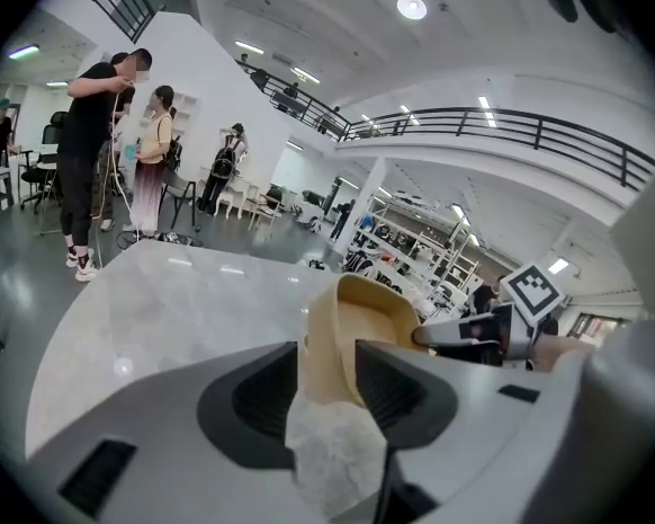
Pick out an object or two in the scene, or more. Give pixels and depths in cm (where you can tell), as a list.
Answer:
- table [180, 322]: 25.2 cm
- wall [205, 80]

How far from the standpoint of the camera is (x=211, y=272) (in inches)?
16.40

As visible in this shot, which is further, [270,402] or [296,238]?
[296,238]

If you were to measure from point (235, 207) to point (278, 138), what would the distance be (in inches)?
63.47

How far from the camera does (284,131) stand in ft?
9.29

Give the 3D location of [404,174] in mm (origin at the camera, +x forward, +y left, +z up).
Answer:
(3841, -1963, 2241)

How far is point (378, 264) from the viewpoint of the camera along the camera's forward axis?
2894 mm

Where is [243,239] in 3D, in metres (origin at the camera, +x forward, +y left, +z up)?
(2.329, 1.224, 0.329)

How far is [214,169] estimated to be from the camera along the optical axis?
6.944 feet

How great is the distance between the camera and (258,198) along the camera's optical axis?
2.96 m

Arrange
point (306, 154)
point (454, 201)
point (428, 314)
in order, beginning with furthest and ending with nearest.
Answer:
point (306, 154), point (454, 201), point (428, 314)

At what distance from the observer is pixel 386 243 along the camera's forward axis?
3.10 metres

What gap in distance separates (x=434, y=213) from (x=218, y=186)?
3461 millimetres

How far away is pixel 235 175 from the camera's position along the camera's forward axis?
2.55 metres

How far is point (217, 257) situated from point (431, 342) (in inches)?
22.72

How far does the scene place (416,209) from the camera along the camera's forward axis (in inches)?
100.36

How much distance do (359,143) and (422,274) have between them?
3.35 metres

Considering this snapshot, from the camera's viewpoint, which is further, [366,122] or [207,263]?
[366,122]
